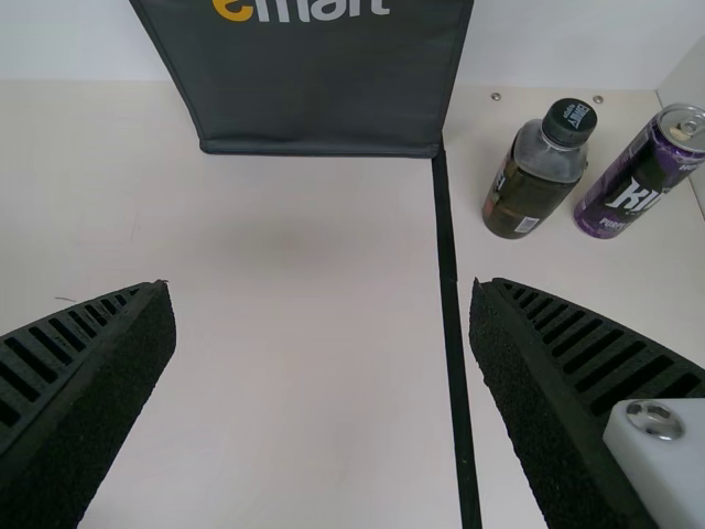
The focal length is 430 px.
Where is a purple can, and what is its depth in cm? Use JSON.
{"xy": [642, 176], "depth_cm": 39.8}
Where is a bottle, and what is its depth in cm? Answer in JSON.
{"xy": [534, 172], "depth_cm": 38.8}
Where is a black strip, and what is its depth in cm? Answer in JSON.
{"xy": [451, 285], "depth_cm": 47.0}
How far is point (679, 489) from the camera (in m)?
0.05
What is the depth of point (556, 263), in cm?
48.4
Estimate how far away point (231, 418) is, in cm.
41.1
